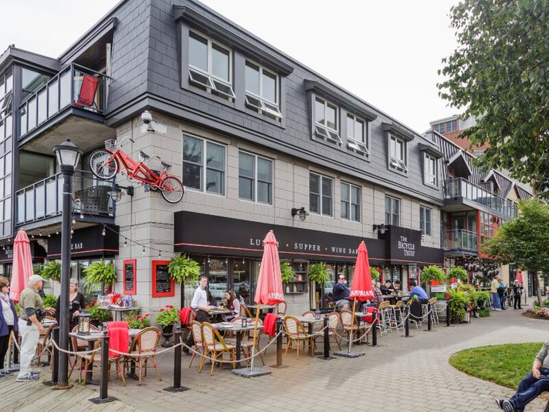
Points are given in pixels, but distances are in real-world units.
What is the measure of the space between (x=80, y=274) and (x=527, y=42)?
1426 cm

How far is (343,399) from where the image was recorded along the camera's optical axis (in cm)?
763

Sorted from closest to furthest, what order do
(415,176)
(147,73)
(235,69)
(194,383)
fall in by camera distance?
(194,383)
(147,73)
(235,69)
(415,176)

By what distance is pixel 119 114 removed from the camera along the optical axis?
46.4 ft

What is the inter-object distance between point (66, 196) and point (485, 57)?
27.4 ft

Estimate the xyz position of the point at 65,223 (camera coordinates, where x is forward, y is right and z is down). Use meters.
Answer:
(8.65, -3.73, 0.30)

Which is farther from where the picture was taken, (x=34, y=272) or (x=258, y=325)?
(x=34, y=272)

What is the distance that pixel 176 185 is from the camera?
13617 millimetres

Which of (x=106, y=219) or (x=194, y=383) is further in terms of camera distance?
(x=106, y=219)

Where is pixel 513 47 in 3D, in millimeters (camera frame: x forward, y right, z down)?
(8738, 4364, -2885)

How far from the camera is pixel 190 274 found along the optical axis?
524 inches

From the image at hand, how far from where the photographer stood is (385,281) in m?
20.6

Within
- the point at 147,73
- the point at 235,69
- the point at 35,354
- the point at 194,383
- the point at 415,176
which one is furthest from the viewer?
the point at 415,176

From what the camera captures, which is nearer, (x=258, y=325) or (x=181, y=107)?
(x=258, y=325)

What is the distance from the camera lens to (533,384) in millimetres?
6701

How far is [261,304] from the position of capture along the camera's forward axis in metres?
10.4

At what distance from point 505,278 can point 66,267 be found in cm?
3603

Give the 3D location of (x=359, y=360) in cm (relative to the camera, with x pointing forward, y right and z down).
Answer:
(1088, 192, 349)

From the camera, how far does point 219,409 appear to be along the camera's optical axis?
23.6 feet

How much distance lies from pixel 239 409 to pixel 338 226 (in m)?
13.9

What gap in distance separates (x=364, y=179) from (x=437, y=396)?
14.9m

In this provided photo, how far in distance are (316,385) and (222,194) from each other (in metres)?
8.03

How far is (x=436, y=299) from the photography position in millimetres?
18261
